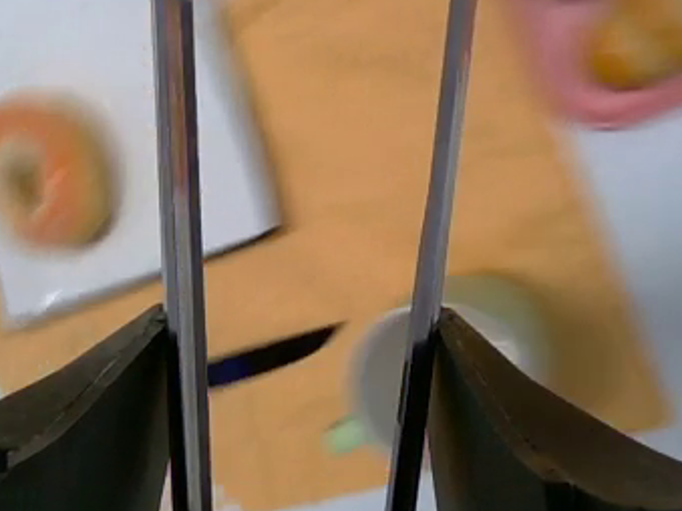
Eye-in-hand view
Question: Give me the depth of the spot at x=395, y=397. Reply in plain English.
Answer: The spot at x=395, y=397 has a depth from the camera of 0.353 metres.

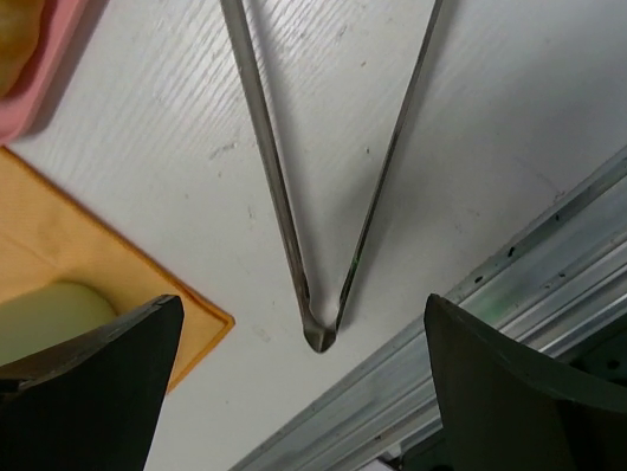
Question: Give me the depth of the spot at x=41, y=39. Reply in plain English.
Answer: The spot at x=41, y=39 has a depth from the camera of 0.234 metres.

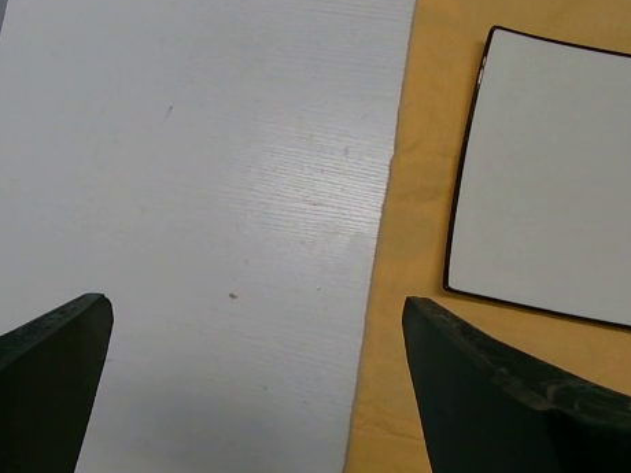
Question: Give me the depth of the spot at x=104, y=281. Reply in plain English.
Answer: The spot at x=104, y=281 has a depth from the camera of 0.448 metres.

